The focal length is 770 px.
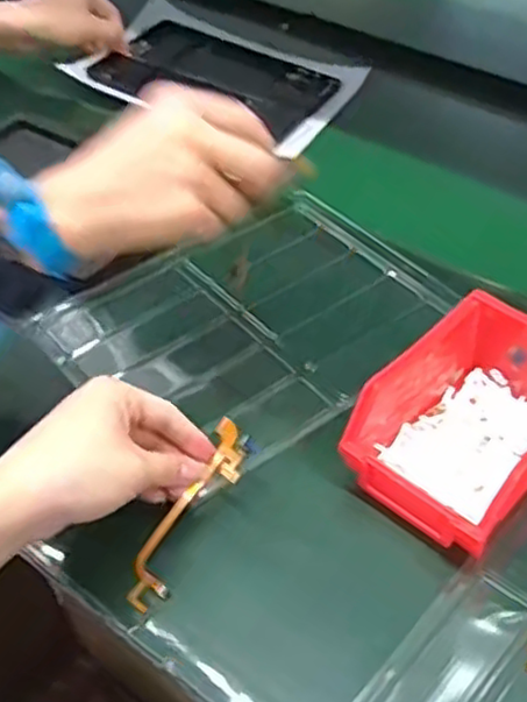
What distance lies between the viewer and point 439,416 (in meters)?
0.517

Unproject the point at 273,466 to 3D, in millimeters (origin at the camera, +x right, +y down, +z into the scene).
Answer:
(7, 78, 511)

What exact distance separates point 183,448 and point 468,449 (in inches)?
7.26

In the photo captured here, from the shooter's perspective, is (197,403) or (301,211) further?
(301,211)

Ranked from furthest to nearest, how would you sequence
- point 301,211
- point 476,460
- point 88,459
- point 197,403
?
point 301,211
point 197,403
point 476,460
point 88,459

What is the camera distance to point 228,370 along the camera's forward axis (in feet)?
1.877

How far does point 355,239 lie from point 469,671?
38.5 cm

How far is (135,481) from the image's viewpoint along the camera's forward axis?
416 mm

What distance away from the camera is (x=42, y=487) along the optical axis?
0.387 meters

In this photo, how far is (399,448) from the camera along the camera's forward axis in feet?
1.623

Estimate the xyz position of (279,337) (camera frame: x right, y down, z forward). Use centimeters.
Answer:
(1.3, -0.9, 59.5)

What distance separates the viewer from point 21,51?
0.907 metres

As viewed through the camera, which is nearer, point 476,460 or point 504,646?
point 504,646

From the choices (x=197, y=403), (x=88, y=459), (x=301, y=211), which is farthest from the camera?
(x=301, y=211)

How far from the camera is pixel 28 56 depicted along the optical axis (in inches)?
35.88

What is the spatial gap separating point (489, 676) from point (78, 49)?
0.785 m

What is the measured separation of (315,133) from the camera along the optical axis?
2.777 ft

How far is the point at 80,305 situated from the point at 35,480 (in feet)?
0.819

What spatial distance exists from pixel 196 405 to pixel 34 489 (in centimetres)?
17.1

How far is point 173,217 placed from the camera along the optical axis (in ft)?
1.530

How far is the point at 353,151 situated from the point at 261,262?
28.3 centimetres

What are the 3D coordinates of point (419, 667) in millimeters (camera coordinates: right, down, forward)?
(84, 170, 394)
